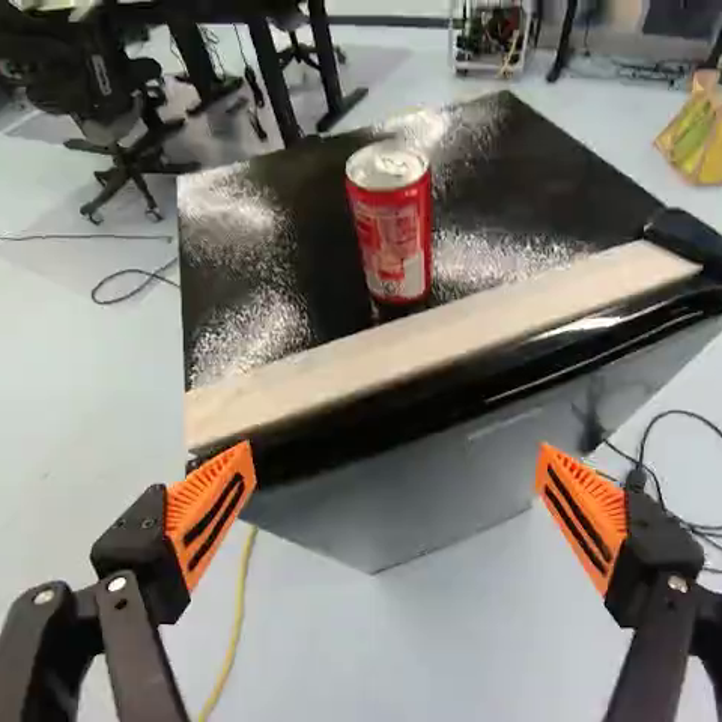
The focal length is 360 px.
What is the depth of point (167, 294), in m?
1.51
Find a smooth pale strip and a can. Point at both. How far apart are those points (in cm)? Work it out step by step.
Smooth pale strip: pixel (300, 384), depth ~ 27.7 cm
Can: pixel (387, 173), depth ~ 23.1 cm
Gap across the image ~ 15.3 cm
Depth gap = 27.7 - 23.1 = 4.6 cm
Distance = sqrt(gap across the image**2 + depth gap**2) = sqrt(15.3**2 + 4.6**2) = 16.0 cm
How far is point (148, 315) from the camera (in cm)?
145.0
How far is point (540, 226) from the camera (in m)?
0.35
